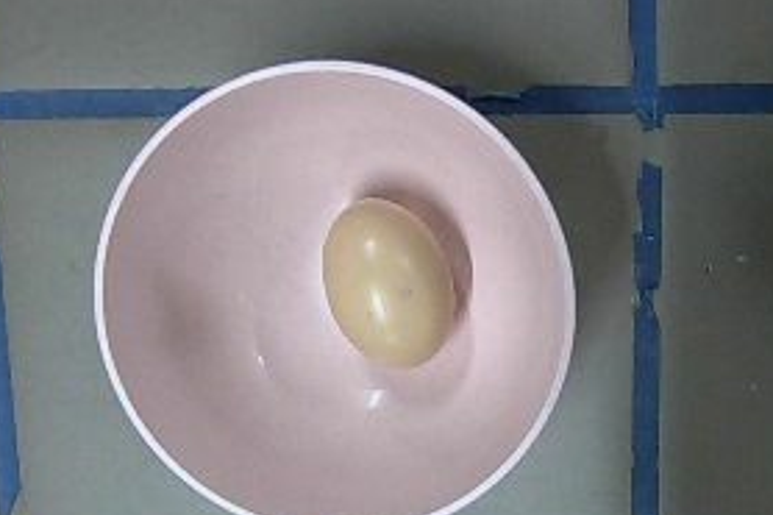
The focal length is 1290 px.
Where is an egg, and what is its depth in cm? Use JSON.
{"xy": [390, 288], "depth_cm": 42.8}
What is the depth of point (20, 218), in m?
0.465
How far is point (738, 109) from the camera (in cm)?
44.8
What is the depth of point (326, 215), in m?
0.455
